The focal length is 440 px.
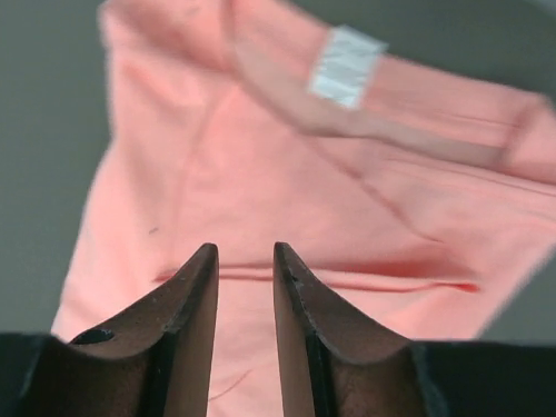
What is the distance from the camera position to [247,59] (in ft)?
0.732

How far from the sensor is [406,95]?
20.3cm

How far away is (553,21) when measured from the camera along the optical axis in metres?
0.183

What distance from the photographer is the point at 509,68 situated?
7.56 inches

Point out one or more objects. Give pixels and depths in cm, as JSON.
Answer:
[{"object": "white neck label", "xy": [345, 66], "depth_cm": 20.4}]

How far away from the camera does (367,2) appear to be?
0.204 meters

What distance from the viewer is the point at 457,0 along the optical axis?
192 millimetres

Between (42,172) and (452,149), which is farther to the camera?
(42,172)

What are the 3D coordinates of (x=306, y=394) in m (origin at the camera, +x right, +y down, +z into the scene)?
(0.005, 0.030, 0.072)

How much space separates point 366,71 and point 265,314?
0.465 feet

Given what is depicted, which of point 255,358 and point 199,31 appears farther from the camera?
point 255,358

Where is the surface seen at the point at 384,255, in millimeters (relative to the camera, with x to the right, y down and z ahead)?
(52, 23, 220)

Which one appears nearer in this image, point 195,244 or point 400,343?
point 400,343

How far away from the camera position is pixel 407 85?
20.2 centimetres

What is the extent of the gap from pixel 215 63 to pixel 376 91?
86 millimetres

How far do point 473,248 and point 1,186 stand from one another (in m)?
0.315

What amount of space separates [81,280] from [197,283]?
0.227m

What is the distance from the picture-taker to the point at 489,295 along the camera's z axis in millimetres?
210
